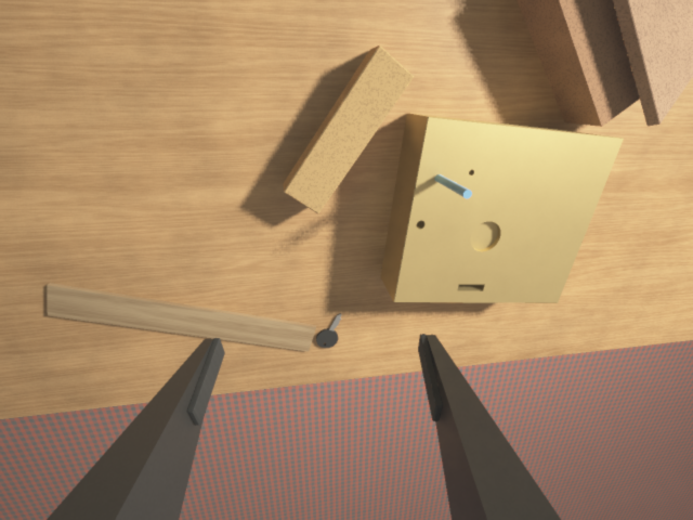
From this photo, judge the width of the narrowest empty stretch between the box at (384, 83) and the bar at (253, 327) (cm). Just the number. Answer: 12.3
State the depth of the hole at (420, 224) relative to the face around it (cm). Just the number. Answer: 0.9
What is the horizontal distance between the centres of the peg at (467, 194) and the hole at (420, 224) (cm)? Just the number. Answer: 3.8
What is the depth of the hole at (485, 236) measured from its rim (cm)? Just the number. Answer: 0.5
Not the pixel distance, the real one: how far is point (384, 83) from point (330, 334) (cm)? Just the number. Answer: 23.6
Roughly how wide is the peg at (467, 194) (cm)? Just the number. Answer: 0.6
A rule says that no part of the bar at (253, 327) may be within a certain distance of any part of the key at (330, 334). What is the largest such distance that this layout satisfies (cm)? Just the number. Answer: 0.4
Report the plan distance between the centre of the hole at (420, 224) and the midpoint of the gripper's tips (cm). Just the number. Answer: 9.8
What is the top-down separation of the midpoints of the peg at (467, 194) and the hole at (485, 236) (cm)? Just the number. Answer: 6.9
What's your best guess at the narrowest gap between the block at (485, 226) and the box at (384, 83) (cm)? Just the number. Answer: 2.0
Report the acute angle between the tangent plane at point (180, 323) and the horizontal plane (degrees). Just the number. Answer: 0
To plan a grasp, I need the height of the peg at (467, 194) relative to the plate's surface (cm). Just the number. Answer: 4.8
